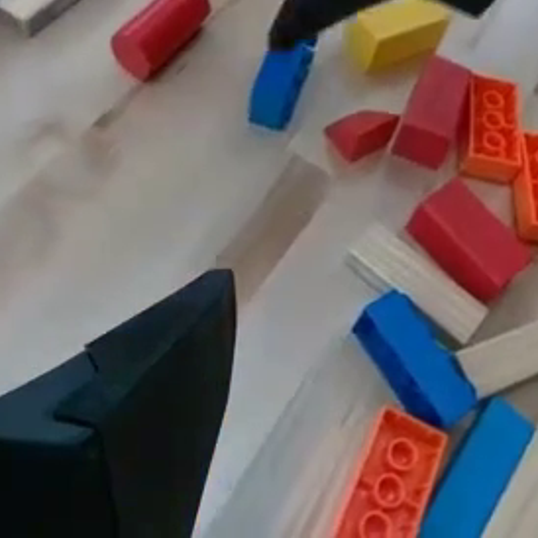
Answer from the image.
<question>Imagine someone sliding the blue brick @ x=415, y=362 over to the wooden block @ x=32, y=4. Right or left, in the image?</question>
<answer>left</answer>
<question>In this gripper camera view, is the red block @ x=468, y=240 narrow enough to fit between fingers that open to 9 cm? Write 1 for yes and 0 for no.</question>
<answer>1</answer>
<question>Determine whether the blue brick @ x=415, y=362 is down or up from the wooden block @ x=32, y=4 in the image.</question>
<answer>down</answer>
<question>Take the red block @ x=468, y=240 as the reference point: in the frame, is the wooden block @ x=32, y=4 up or down from it?</question>
<answer>up</answer>
<question>Direction check: does moving the wooden block @ x=32, y=4 to the red block @ x=468, y=240 mean going left or right in the image?</question>
<answer>right</answer>
